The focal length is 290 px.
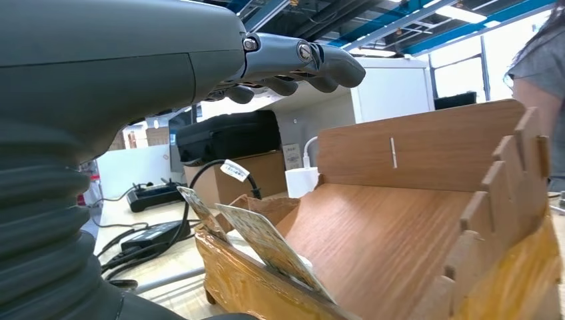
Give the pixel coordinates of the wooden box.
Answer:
[413, 207]

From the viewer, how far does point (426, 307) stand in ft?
0.307
